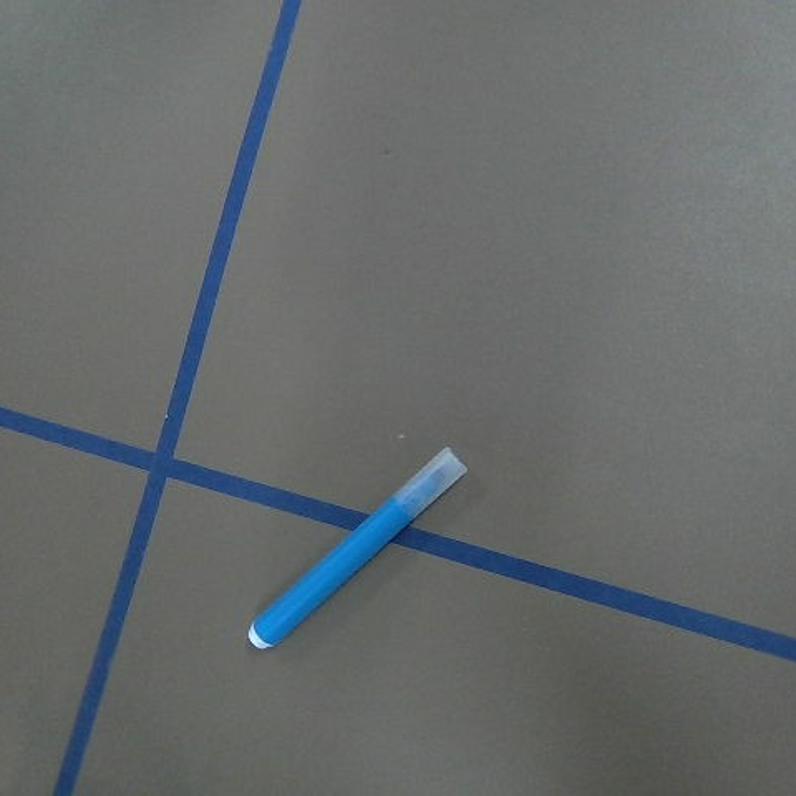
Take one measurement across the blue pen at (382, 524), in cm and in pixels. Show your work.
Actual span ≈ 13.3 cm
Opposite edges: (252, 644), (457, 457)
Span in pixels = √((457 - 252)² + (644 - 457)²) = 277 px
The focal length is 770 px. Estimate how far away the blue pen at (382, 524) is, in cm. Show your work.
Distance from the camera = focal length × actual span / span in pixels = 770 × 13.3 / 277 = 37.0 cm
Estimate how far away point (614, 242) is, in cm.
37.4
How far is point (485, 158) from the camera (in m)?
0.39
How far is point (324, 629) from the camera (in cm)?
37.5
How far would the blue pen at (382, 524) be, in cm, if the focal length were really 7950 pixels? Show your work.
Distance from the camera = focal length × actual span / span in pixels = 7950 × 13.3 / 277 = 381.7 cm
